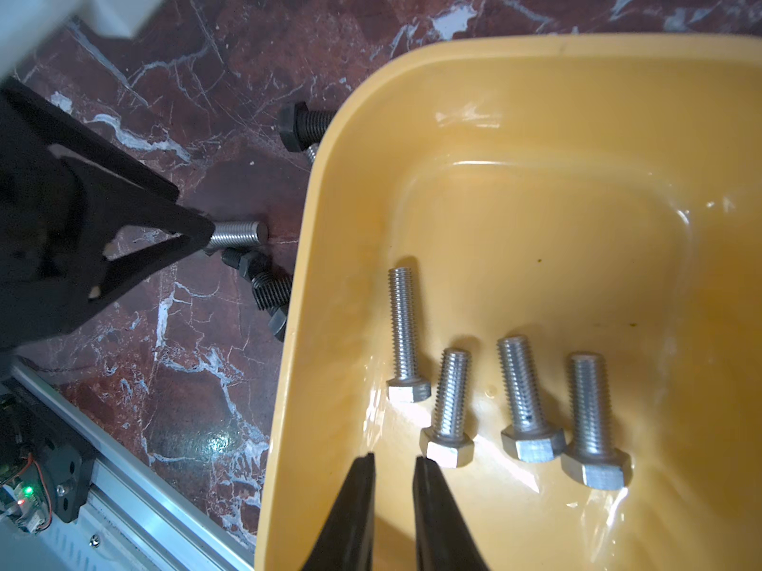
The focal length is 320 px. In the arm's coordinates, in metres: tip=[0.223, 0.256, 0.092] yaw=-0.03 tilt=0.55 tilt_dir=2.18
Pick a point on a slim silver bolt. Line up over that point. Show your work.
Slim silver bolt: at (407, 387)
Where the gripper would land: (440, 393)
Error right in the picture ≈ -0.015 m
Error up in the picture ≈ 0.004 m
Picture right, in the arm's axes = (cos(yaw), sin(yaw)) = (cos(-0.03), sin(-0.03)) = (1.000, -0.030)
Picture up, in the arm's axes = (-sin(yaw), cos(yaw)) = (0.030, 1.000)
Move = error right × picture right + error up × picture up = -0.015 × (1.000, -0.030) + 0.004 × (0.030, 1.000) = (-0.015, 0.004) m
Target = tip + move = (0.223, 0.256) + (-0.015, 0.004) = (0.208, 0.260) m
Length of the move = √((-0.015)² + 0.004²) = 0.016 m
Lined up before the move (within 0.02 m)? 0.016 < 0.02, so yes
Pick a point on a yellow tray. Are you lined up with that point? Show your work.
Yellow tray: at (610, 191)
Where the gripper would land: (440, 393)
Error right in the picture ≈ 0.072 m
Error up in the picture ≈ 0.090 m
Picture right, in the arm's axes = (cos(yaw), sin(yaw)) = (cos(-0.03), sin(-0.03)) = (1.000, -0.030)
Picture up, in the arm's axes = (-sin(yaw), cos(yaw)) = (0.030, 1.000)
Move = error right × picture right + error up × picture up = 0.072 × (1.000, -0.030) + 0.090 × (0.030, 1.000) = (0.075, 0.088) m
Target = tip + move = (0.223, 0.256) + (0.075, 0.088) = (0.298, 0.344) m
Length of the move = √(0.075² + 0.088²) = 0.116 m
Lined up (within 0.02 m)? 0.116 ≥ 0.02, so no
